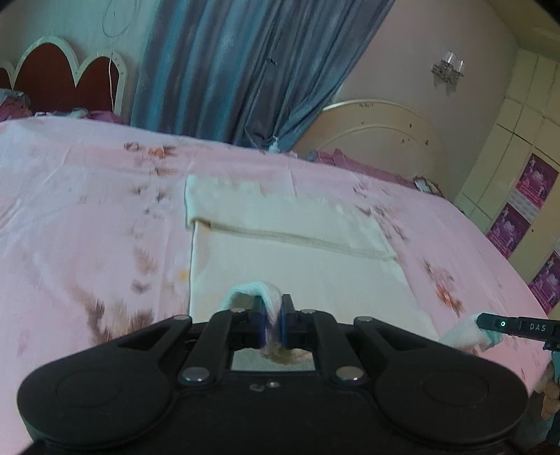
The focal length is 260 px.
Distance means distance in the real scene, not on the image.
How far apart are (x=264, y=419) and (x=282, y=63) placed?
181.4cm

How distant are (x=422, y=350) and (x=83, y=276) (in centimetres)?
31.5

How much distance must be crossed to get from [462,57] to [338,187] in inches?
88.13

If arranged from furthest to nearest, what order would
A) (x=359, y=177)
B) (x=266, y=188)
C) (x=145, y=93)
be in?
(x=145, y=93) → (x=359, y=177) → (x=266, y=188)

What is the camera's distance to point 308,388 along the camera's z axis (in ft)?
0.185

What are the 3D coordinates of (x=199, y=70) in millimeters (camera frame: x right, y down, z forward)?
(-470, -1049, 1347)

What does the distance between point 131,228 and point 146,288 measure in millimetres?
110

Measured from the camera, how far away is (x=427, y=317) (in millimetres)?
367

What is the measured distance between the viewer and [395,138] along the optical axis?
190.1 cm

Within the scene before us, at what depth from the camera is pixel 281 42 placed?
132.3 cm

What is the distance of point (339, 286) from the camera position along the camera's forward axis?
1.213 ft

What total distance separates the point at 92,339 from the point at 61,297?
0.065 metres

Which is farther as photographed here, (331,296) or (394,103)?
(394,103)

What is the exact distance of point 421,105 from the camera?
1.758 m

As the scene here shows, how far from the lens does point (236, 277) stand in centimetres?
32.2

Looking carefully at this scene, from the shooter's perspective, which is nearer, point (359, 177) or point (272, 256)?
point (272, 256)

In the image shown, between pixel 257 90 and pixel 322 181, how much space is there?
1.161 m

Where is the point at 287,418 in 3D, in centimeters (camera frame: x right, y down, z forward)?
(0.3, 3.9, 4.6)

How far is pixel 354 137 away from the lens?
6.093ft

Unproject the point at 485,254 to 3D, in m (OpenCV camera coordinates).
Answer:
(0.768, 0.061, 0.713)

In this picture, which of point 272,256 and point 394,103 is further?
point 394,103

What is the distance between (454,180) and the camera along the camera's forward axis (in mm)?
2322

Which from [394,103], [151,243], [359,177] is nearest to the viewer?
[151,243]
